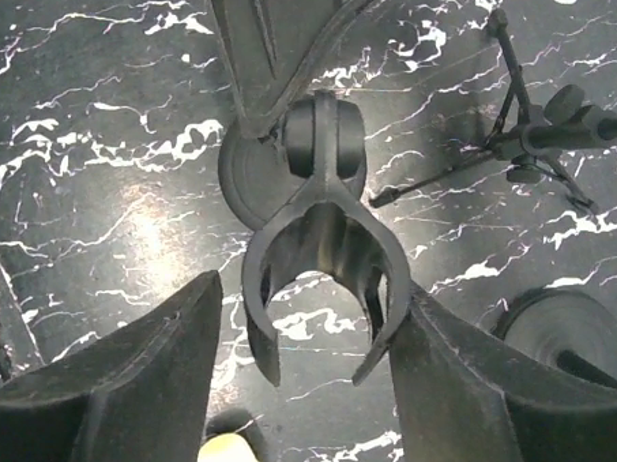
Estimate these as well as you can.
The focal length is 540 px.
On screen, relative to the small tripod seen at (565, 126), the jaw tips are lower.
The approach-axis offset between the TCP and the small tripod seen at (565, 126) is 5 in.
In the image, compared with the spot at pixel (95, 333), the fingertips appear higher.
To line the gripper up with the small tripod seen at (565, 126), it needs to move 5 in right.
